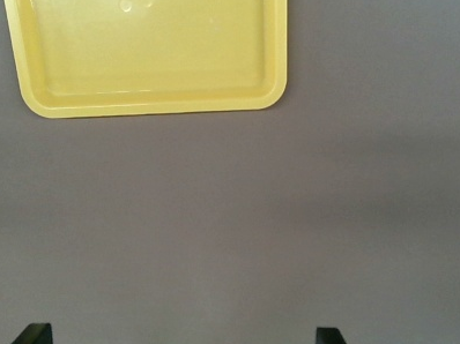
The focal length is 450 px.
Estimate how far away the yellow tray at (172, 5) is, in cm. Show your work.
Actual span: about 33.5 cm
Edges: (6, 5), (286, 5)
Span in the image = 286 - 6 = 280 px
Depth = focal length * actual span / span in the image = 450 * 33.5 / 280 = 53.8 cm
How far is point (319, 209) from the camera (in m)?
0.632
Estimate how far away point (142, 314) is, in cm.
69.1
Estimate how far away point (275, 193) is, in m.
0.626
